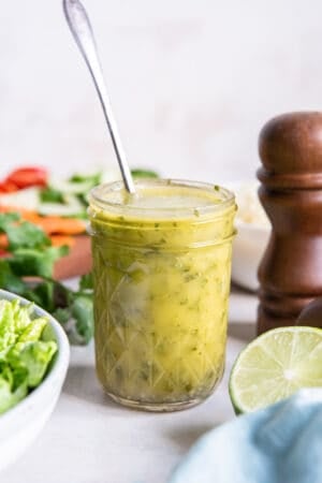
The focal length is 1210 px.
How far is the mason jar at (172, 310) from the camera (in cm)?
55.7
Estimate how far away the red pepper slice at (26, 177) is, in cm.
97.5
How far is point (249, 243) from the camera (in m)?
0.727
